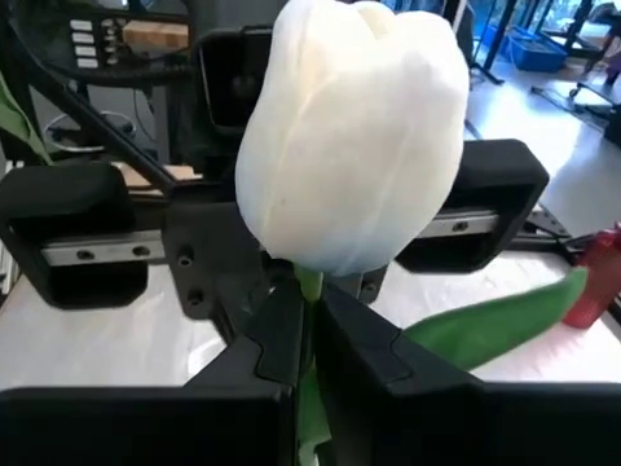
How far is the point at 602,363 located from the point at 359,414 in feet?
1.786

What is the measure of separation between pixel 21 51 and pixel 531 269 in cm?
68.0

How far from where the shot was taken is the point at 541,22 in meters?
4.379

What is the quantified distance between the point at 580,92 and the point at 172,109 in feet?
13.040

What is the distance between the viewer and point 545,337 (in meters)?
0.516

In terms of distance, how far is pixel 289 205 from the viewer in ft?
0.283

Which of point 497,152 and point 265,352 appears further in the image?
point 497,152

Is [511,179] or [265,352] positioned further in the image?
[511,179]

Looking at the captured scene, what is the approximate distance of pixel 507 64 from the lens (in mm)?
4642

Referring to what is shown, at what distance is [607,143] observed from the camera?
10.938ft

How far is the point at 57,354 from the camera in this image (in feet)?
1.302

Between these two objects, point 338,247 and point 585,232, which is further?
point 585,232

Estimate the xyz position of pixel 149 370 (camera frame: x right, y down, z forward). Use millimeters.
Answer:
(-159, 136, 400)

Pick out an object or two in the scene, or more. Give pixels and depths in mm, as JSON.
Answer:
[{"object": "bud", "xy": [355, 130], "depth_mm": 80}, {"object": "stem", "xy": [309, 288], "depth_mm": 96}]

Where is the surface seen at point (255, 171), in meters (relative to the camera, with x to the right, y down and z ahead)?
(-0.012, -0.013, 0.089)

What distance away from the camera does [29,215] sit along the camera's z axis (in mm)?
123

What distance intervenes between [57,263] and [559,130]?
393.9 cm

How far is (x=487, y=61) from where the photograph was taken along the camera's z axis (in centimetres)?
429.0
